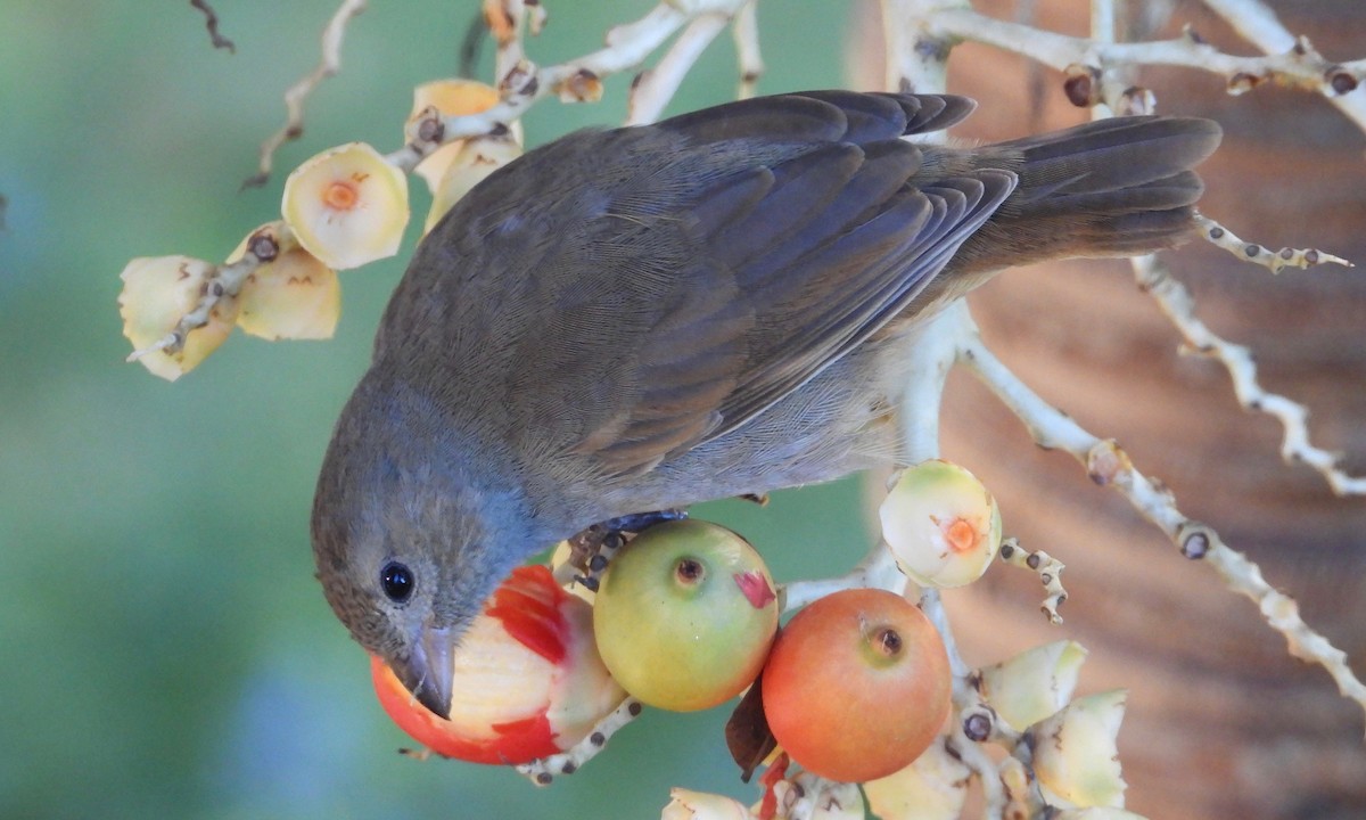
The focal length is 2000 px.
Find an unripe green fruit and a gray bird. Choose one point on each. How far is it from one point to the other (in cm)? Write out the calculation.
Unripe green fruit: pixel (685, 615), depth ≈ 22.5 cm
Gray bird: pixel (689, 330), depth ≈ 27.2 cm
Gap across the image ≈ 3.4 cm
Depth gap = 27.2 - 22.5 = 4.7 cm
Distance = sqrt(gap across the image^2 + depth gap^2) = sqrt(3.4^2 + 4.7^2) = 5.8 cm
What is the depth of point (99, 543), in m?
0.335
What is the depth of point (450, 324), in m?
0.277
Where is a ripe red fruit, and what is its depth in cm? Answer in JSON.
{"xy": [515, 678], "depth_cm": 24.4}
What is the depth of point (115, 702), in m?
0.332
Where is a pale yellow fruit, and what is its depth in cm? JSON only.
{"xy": [940, 524], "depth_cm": 22.2}
